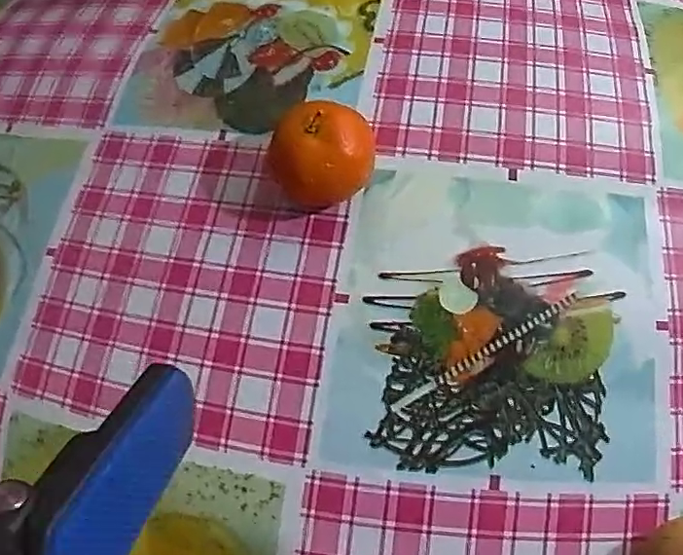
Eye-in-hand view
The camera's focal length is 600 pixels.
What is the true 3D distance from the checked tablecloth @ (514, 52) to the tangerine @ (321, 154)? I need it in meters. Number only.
0.113
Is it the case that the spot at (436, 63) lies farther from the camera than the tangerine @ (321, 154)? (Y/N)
Y
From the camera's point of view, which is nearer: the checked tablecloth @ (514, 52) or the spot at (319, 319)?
spot at (319, 319)
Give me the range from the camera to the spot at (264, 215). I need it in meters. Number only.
0.233
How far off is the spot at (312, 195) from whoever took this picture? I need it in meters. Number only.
0.215
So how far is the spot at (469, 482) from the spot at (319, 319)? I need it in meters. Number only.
0.077
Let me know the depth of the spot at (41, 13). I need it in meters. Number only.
0.300
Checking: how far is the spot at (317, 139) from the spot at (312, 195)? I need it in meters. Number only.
0.020
